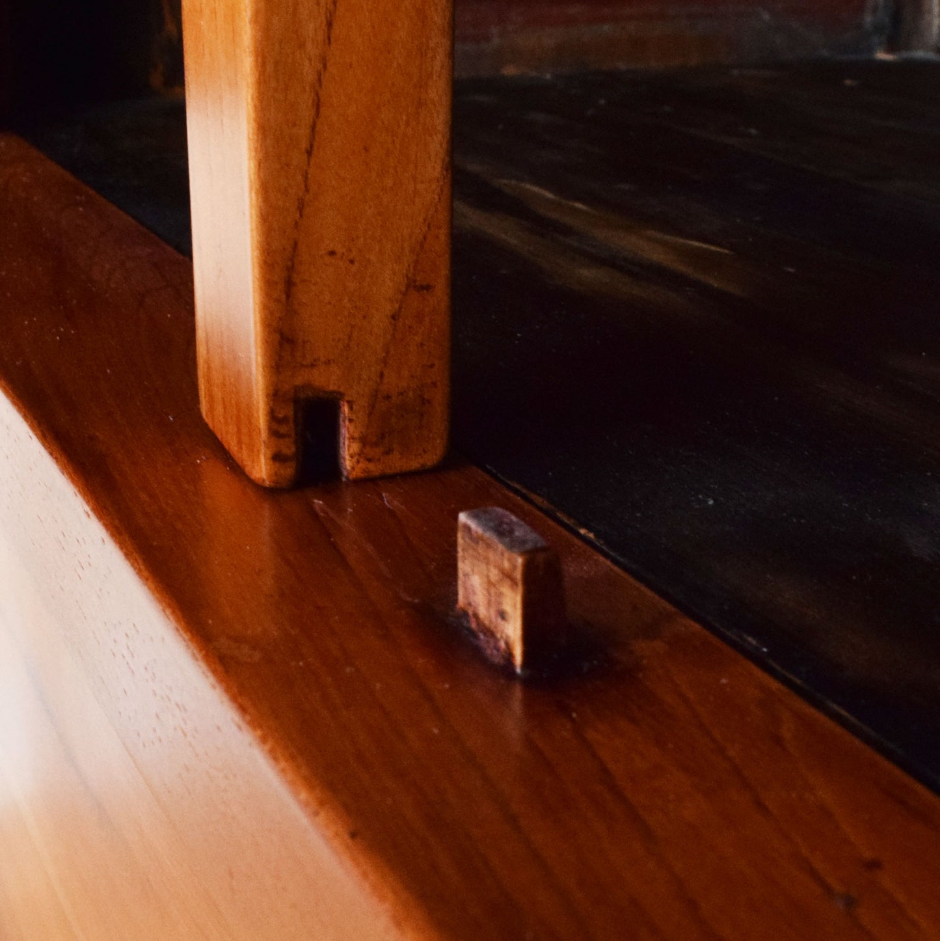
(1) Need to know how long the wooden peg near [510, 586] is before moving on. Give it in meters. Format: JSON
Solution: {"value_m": 0.029}
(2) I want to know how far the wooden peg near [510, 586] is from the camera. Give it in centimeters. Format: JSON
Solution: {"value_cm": 32.2}
